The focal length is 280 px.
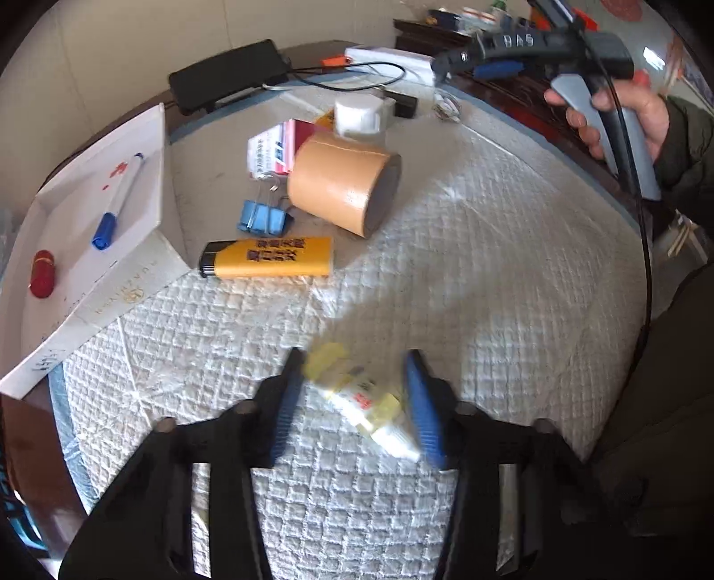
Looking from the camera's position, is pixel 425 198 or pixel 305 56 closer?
pixel 425 198

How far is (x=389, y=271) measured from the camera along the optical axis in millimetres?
150

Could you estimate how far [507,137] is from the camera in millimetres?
245

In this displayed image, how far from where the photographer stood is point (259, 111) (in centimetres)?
25.7

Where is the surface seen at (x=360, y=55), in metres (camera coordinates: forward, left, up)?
(0.305, -0.010, 0.359)

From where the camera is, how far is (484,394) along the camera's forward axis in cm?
11.7

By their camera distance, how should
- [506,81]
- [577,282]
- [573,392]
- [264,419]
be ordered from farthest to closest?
1. [506,81]
2. [577,282]
3. [573,392]
4. [264,419]

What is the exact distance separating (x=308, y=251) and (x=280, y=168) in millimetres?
54

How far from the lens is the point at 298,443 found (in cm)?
10.7

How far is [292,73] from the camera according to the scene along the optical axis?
12.80 inches

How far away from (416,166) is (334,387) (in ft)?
0.579

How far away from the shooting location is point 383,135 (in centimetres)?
16.5

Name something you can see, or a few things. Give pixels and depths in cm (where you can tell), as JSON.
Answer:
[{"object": "white tray", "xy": [147, 147], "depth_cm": 23.5}, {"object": "blue-capped marker", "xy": [117, 203]}, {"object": "small yellow-and-white tube", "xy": [362, 402], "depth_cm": 10.4}, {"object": "quilted mat", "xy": [469, 268], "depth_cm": 15.2}]

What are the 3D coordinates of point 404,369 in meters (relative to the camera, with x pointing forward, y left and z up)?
(0.124, -0.024, -0.036)

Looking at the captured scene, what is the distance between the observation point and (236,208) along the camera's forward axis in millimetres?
175

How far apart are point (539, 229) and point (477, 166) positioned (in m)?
0.077

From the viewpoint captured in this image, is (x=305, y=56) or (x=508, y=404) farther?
(x=305, y=56)

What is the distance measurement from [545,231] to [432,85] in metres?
0.289
